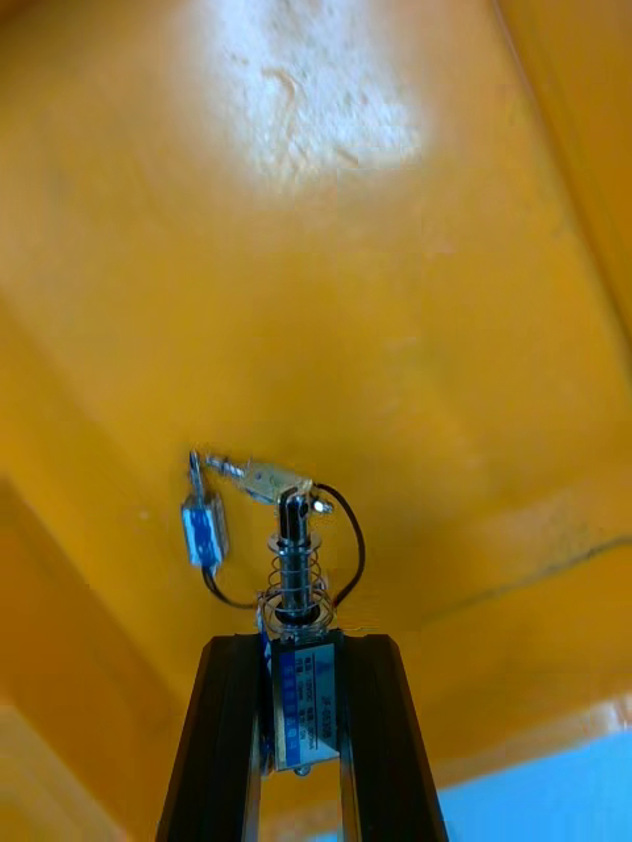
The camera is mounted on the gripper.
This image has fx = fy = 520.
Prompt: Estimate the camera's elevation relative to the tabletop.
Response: The camera is at 21.3 centimeters.

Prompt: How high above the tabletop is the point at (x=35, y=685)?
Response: Its height is 5.2 centimeters.

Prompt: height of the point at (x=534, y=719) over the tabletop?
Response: Its height is 6.4 centimeters.

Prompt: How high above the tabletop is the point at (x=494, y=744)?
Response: It's 6.7 centimeters up.

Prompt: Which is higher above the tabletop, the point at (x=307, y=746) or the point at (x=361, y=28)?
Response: It's the point at (x=307, y=746).

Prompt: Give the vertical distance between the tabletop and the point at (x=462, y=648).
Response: It's 2.2 centimeters up.

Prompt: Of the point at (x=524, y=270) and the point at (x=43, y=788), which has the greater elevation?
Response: The point at (x=43, y=788) is higher.

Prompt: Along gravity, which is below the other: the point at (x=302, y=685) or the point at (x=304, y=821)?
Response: The point at (x=304, y=821) is lower.

